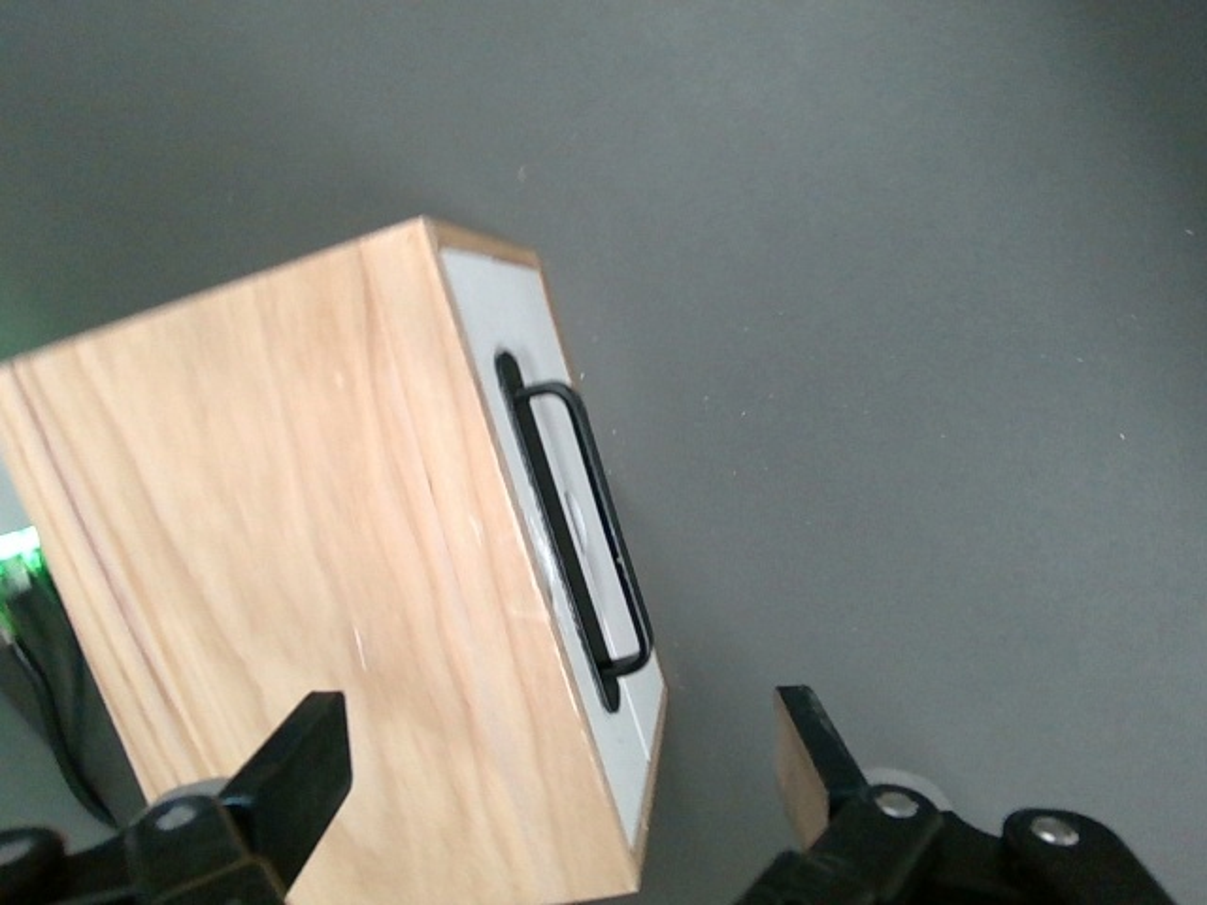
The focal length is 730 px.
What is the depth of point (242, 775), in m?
0.118
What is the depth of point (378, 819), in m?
0.384
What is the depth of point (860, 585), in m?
0.537
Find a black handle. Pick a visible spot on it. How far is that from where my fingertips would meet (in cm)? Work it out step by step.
Where the fingertips would meet: at (563, 736), depth ≈ 16.4 cm
Black handle: at (610, 670), depth ≈ 39.7 cm
Ahead = object depth - fingertip depth = 39.7 - 16.4 = 23.3 cm
Right of the fingertips ≈ 1.1 cm
Down from the fingertips ≈ 5.2 cm
Total distance = √(ahead² + right² + down²) = √(23.3² + 1.1² + 5.2²) = 23.9 cm
